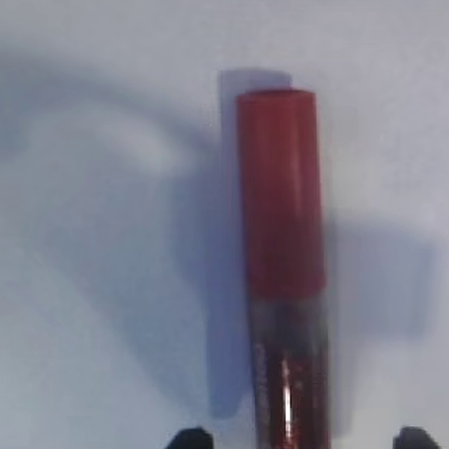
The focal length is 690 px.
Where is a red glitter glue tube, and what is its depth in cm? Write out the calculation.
Location: (290, 403)
Endpoints: (252, 374), (328, 370)
Size in pixels = √((328 - 252)² + (374 - 370)²) = 76 px
Actual size ≈ 1.3 cm
Distance from the camera = focal length · actual size / size in pixels = 690 · 1.3 / 76 = 11.8 cm
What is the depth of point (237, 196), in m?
0.12
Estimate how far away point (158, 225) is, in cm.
11.6
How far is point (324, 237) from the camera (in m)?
0.12
